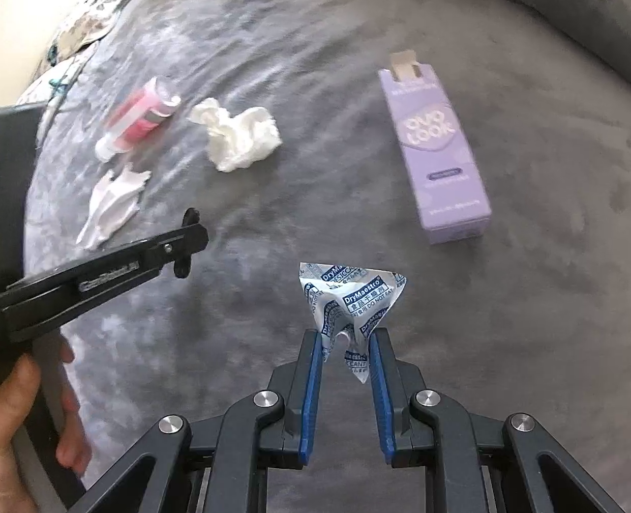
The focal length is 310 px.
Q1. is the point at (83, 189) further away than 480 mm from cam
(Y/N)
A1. N

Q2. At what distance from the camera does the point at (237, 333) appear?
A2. About 205 mm from the camera.

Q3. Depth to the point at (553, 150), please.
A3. I'd estimate 159 mm.

